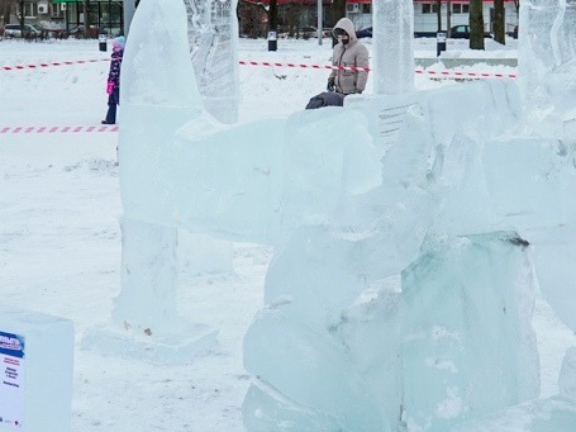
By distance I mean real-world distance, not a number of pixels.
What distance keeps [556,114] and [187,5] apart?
3628mm

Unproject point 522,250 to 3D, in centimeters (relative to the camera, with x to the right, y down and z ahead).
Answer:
(100, 15, 447)

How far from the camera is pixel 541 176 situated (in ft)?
13.5

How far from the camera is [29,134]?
1475 centimetres

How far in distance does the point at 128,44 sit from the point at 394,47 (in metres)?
1.62

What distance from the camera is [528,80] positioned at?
586cm

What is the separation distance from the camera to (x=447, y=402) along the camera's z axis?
430 cm

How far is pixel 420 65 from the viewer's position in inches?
726

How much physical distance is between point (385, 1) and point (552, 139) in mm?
2406

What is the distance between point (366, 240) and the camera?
13.4 feet

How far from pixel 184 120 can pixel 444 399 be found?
6.25 feet

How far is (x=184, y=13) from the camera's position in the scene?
5.43 meters

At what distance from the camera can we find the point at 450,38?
103 ft

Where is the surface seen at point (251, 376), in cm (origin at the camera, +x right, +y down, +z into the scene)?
(-17, 79, 534)

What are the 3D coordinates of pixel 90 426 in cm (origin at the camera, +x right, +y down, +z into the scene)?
(-84, 90, 479)

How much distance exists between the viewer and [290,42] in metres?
30.6

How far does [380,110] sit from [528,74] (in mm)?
1972
